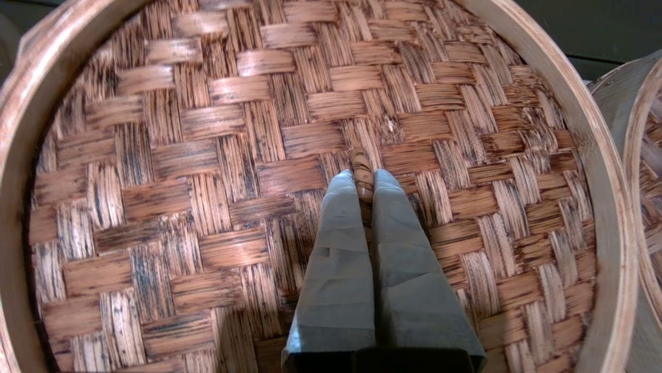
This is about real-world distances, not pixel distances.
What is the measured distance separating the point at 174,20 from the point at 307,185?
9.6 centimetres

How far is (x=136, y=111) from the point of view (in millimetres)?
140

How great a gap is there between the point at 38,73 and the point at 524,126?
21.5 cm

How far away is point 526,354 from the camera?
14.4cm

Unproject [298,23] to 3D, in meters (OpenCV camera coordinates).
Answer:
(-0.016, -0.077, 0.155)

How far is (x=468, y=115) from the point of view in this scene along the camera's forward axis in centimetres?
15.9

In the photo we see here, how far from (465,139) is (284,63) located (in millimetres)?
91

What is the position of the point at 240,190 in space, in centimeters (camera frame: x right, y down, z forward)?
(-3.8, 0.1, 13.8)

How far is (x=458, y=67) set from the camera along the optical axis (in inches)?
6.42

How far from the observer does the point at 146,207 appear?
5.25 inches

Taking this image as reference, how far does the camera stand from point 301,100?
148mm

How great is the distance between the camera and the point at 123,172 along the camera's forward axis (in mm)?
135

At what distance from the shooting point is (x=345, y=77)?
0.153m

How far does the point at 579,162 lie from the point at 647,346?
0.347ft

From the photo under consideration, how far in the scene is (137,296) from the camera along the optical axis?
128 millimetres

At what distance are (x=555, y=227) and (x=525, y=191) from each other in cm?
2.2

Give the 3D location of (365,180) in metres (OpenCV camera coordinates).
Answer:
(0.014, -0.003, 0.140)

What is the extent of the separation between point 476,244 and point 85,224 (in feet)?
0.539
